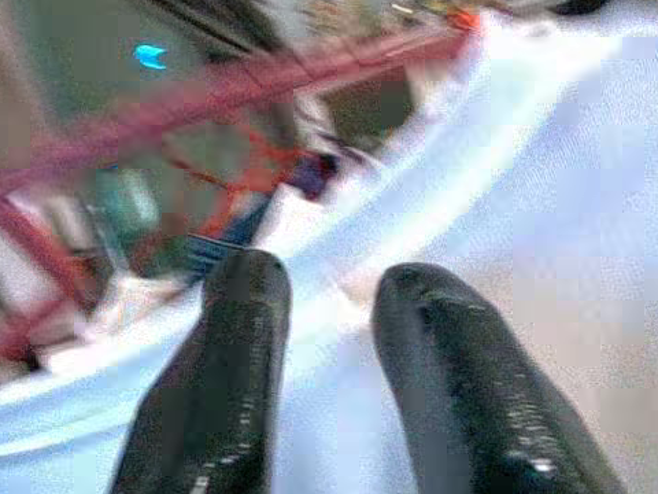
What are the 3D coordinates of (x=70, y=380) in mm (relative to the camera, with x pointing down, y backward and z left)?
(34, -138, 66)

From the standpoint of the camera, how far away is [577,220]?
11.7 cm

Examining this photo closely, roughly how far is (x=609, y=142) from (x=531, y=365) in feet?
0.238

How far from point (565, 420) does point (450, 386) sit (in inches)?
0.50

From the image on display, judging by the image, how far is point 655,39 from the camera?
0.372 ft

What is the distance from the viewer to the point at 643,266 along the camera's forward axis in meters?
0.109

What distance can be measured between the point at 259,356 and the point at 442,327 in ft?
0.080

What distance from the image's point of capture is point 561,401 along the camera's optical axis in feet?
0.209

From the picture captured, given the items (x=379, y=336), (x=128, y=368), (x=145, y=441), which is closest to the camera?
(x=145, y=441)

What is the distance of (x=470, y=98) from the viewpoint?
11.7 cm

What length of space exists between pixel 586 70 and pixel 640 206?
0.029 meters

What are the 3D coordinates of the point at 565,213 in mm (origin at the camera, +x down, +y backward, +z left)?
(-7, -118, -49)

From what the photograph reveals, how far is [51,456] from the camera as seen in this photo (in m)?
0.145

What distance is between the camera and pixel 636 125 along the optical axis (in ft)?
0.380

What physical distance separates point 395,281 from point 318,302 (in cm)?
3.4

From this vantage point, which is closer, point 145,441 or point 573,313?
point 145,441

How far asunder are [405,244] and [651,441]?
5.7 cm

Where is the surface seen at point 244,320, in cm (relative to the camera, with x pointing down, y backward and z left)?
(1.0, -7.4, 1.1)

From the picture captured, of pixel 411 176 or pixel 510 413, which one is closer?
pixel 510 413

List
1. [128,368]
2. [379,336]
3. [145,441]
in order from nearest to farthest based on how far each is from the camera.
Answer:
[145,441] → [379,336] → [128,368]

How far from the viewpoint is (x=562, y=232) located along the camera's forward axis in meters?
0.118

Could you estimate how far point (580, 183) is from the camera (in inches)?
4.67
